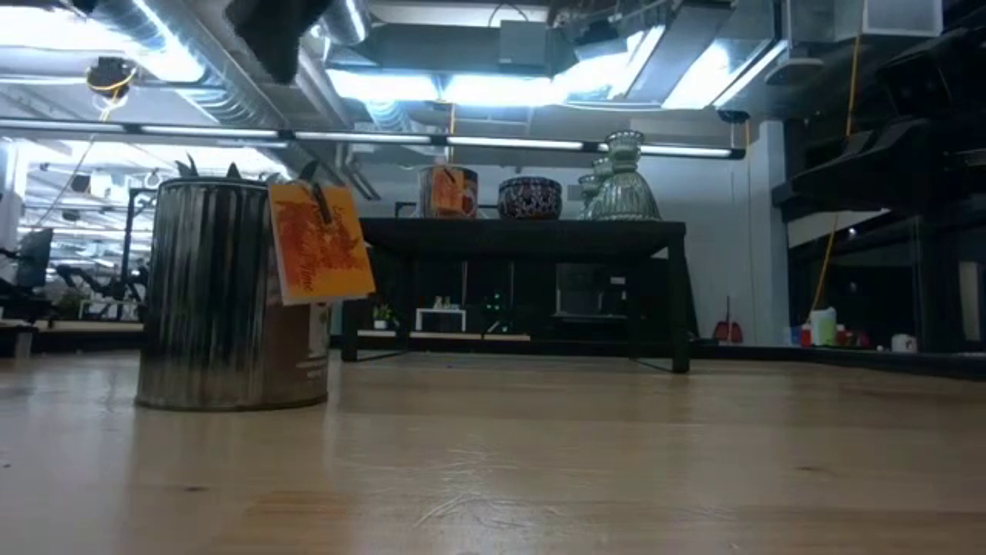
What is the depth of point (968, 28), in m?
0.317
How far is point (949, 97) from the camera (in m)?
0.335
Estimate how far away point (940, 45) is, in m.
0.328
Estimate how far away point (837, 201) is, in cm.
36.2
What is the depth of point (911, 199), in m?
0.336
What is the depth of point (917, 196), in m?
0.334
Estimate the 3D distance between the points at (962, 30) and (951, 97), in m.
0.041
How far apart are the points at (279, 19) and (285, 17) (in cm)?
0.3
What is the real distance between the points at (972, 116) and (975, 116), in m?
0.002
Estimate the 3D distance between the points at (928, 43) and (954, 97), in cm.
4.0
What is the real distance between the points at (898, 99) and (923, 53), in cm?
4.1
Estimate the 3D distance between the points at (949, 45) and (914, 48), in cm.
2.1
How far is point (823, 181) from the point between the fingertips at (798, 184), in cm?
1.5
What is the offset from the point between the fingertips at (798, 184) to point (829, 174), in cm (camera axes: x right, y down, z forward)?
1.6, -0.5, -0.9
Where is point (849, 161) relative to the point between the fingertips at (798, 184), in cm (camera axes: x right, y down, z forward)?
2.7, -1.3, -1.3
